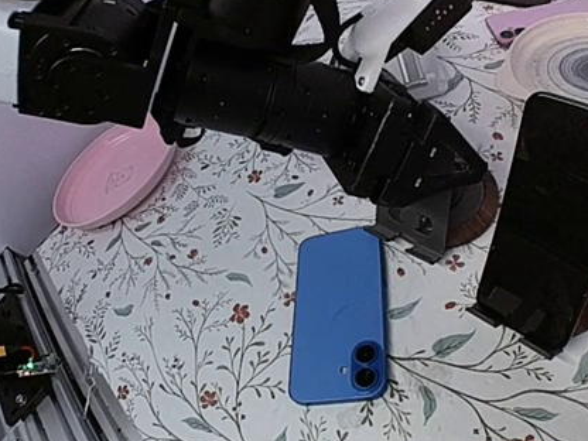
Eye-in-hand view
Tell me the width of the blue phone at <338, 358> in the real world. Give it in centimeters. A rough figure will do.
about 7 cm
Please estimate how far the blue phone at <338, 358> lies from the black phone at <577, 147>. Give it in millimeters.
about 209 mm
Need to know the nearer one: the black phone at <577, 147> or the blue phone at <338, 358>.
the black phone
